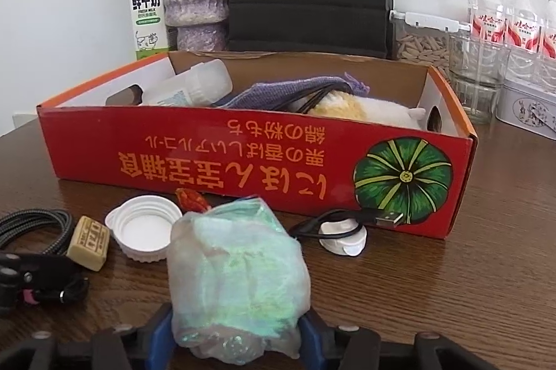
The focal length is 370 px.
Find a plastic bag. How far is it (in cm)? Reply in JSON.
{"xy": [238, 277], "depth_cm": 11.8}
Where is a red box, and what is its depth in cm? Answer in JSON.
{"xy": [305, 164], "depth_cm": 22.0}
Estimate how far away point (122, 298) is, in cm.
19.3
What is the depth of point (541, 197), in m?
0.251
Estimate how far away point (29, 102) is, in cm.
109.3
